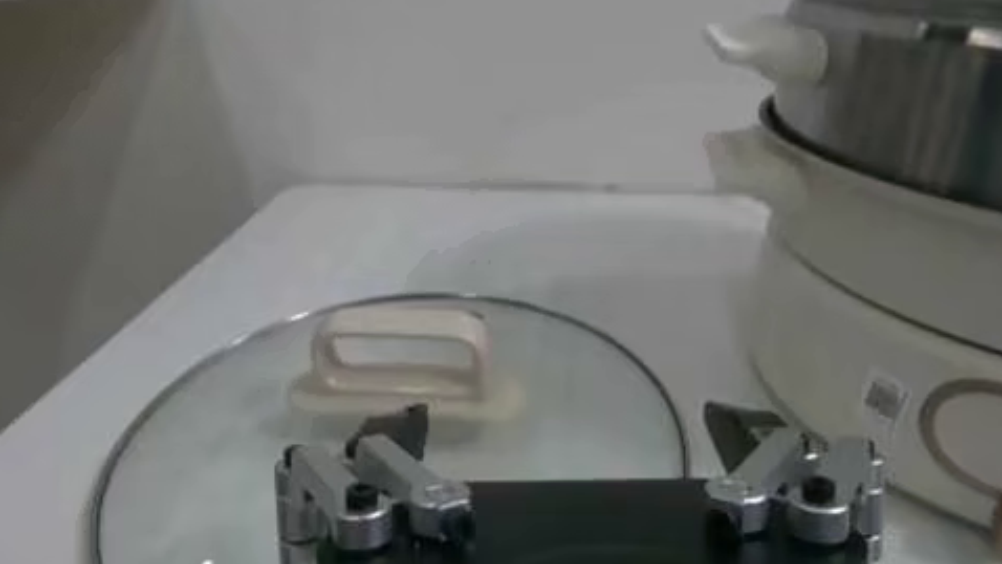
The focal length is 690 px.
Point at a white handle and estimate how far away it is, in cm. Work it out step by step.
Pixel: (766, 45)
Endpoints: (710, 43), (827, 53)
Apparent size = √((827 − 710)² + (53 − 43)²) = 117 px
Physical size ≈ 5.1 cm
Distance = focal length × physical size / apparent size = 690 × 5.1 / 117 = 30.1 cm
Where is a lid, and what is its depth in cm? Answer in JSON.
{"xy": [552, 407], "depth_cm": 37.6}
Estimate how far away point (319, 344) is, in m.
0.331
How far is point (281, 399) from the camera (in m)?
0.383
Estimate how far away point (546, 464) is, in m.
0.337
